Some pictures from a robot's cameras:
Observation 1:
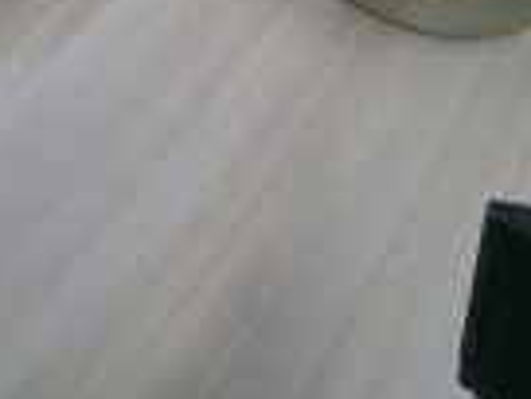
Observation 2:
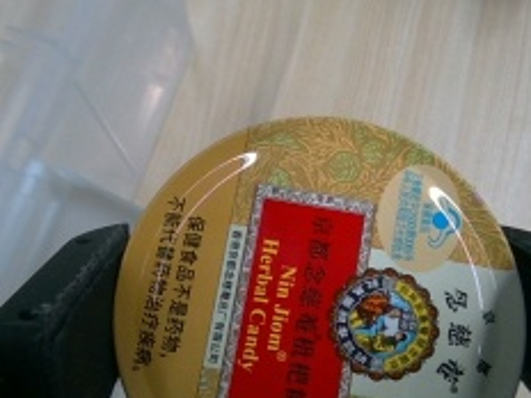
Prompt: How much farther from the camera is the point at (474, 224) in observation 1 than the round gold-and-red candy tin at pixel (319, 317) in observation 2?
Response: 10 centimeters

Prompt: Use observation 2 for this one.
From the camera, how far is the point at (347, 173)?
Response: 8 centimeters

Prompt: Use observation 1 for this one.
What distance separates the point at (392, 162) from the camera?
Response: 18 centimeters

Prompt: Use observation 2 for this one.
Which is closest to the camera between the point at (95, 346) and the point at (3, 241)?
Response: the point at (95, 346)

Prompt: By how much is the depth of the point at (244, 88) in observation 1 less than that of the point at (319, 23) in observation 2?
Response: 7 centimeters

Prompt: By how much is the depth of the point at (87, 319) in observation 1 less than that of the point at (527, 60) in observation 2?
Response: 9 centimeters

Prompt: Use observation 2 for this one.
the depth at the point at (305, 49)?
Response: 24 centimeters

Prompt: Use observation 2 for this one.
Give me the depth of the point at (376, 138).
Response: 8 centimeters

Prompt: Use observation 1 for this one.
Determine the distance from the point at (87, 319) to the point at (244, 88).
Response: 6 centimeters

